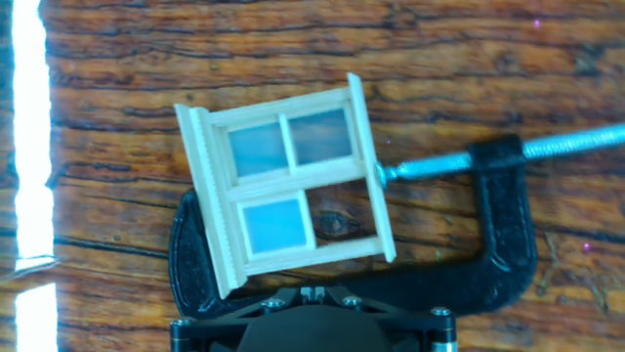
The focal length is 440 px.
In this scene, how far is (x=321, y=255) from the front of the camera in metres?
0.36

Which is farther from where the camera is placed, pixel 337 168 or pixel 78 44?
pixel 78 44

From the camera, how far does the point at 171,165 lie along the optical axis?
380 mm

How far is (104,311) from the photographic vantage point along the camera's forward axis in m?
0.40

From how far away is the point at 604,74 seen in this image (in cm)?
33.9

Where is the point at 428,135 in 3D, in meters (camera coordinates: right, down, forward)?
(0.091, -0.038, 0.357)

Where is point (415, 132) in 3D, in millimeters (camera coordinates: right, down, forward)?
(80, -40, 357)

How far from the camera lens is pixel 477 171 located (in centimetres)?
33.5

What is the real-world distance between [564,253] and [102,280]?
0.39 metres

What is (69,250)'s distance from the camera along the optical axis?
39.7 centimetres

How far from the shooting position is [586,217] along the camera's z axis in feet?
1.15

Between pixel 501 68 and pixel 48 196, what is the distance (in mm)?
399

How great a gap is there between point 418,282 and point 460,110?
141 mm

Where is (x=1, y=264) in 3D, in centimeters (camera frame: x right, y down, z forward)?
(-29.0, 7.6, 40.6)

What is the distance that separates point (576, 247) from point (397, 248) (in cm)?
14.0

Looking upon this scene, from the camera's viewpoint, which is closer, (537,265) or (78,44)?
(537,265)

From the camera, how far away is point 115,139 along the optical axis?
1.257ft

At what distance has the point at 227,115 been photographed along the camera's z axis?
1.172ft

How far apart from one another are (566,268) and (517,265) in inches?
1.85

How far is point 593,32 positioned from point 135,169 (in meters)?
0.39

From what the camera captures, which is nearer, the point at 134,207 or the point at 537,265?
the point at 537,265
